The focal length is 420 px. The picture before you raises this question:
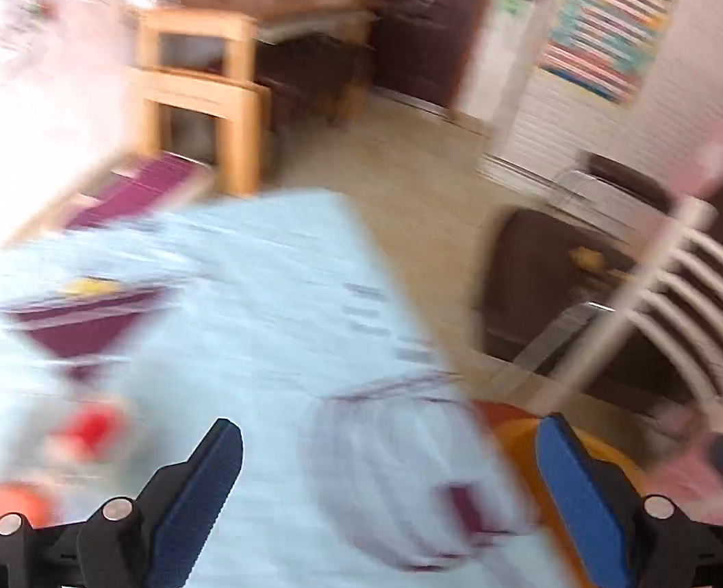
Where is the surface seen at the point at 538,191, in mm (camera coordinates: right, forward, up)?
(928, 2043, 550)

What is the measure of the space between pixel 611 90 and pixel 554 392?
1.70 meters

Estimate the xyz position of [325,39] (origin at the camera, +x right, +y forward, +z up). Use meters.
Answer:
(-0.203, 1.897, 1.322)

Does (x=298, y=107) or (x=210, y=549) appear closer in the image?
(x=210, y=549)

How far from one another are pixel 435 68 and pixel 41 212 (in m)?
2.35

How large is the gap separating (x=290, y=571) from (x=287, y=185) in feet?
5.52

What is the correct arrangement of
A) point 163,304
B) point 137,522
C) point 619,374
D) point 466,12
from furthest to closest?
point 466,12, point 619,374, point 163,304, point 137,522

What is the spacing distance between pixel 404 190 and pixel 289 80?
0.73 metres

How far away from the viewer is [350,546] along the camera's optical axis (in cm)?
18.4

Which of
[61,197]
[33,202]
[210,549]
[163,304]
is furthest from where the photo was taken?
[61,197]

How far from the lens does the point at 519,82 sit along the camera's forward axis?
1771 millimetres

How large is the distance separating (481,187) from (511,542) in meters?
2.00

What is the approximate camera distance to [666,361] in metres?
0.74

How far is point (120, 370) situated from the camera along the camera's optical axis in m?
0.23

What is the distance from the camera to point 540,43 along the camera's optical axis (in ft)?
5.23

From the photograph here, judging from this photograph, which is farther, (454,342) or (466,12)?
(466,12)

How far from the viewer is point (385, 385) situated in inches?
10.13

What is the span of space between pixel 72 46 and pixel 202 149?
0.81 metres

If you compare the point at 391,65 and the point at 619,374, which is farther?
the point at 391,65

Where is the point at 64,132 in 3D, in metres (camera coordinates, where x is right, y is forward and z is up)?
(-1.160, 1.249, 0.635)

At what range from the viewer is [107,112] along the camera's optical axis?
4.624ft

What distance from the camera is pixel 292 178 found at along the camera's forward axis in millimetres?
1763

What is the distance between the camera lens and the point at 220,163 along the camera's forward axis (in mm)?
1712
